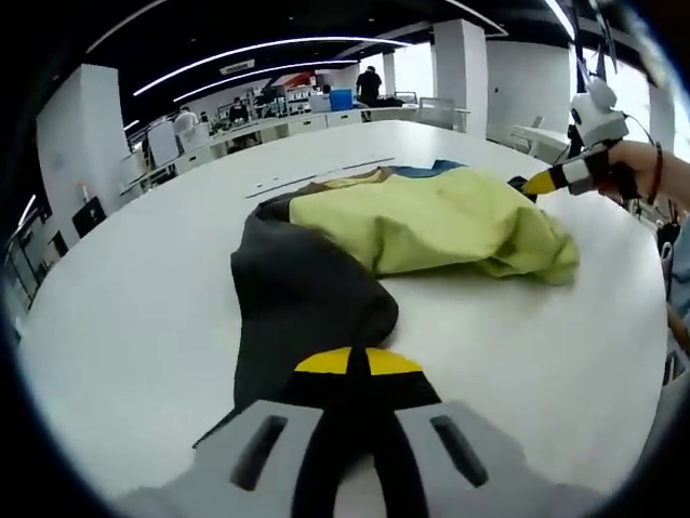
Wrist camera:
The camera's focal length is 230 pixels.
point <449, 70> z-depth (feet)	9.0
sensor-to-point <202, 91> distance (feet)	12.3
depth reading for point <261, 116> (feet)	13.6
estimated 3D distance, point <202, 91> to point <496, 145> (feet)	21.5
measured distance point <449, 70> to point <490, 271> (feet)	15.2
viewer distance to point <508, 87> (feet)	8.2
